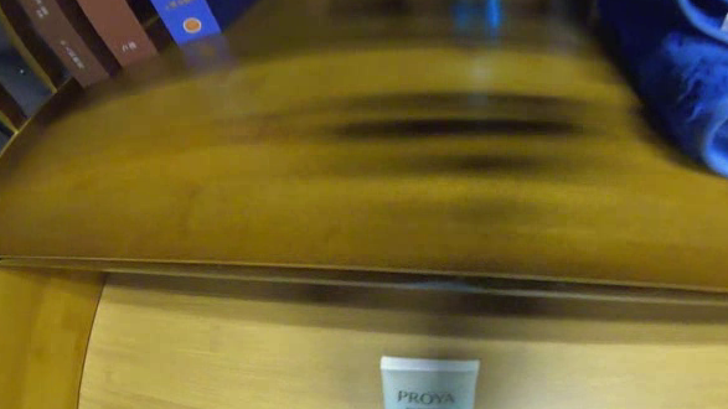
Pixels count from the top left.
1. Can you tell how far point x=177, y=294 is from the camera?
Around 22.0 cm
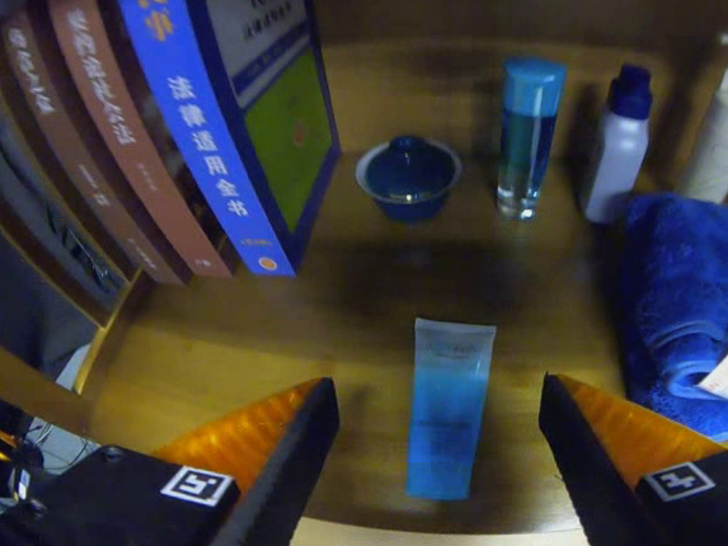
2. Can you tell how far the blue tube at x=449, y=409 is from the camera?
Around 21.7 cm
